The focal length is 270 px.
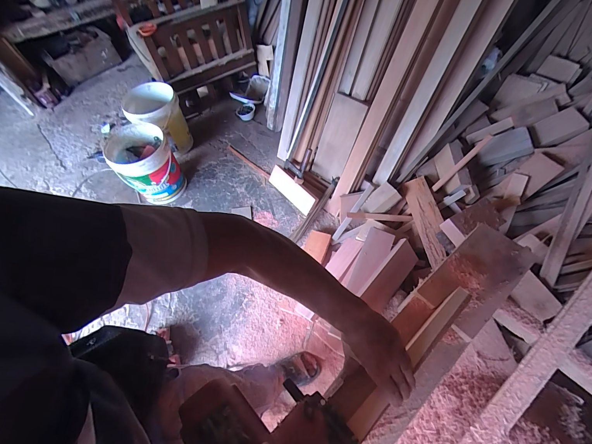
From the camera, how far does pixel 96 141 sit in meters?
1.84

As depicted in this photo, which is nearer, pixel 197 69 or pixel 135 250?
pixel 135 250

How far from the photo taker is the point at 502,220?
42.44 inches

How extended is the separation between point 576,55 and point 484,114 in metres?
0.53

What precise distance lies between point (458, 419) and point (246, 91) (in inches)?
85.93

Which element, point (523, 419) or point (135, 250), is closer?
point (135, 250)

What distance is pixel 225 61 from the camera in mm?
1827

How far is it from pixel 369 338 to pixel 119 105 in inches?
90.43

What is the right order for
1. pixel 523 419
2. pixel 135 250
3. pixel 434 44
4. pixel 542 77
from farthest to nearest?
pixel 542 77 > pixel 434 44 > pixel 523 419 > pixel 135 250

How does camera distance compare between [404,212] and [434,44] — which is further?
[404,212]

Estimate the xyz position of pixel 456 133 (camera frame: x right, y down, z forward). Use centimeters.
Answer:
(81.5, -45.1, 139.3)

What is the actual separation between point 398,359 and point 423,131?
119.8 centimetres

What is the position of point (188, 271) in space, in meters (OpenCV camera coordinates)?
(-0.104, 0.048, 0.265)

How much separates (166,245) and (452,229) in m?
1.08

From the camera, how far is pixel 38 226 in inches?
7.82

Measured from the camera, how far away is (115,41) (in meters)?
2.12

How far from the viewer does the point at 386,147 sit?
1.47m

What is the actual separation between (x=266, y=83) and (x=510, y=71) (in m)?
1.45

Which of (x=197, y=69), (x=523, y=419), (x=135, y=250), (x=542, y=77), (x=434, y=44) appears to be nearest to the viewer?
(x=135, y=250)

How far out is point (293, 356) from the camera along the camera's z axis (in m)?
1.16

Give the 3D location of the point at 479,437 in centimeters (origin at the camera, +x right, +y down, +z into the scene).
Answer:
(42.5, 49.8, 63.6)

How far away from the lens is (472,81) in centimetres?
121.5

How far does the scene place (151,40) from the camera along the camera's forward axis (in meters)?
1.43
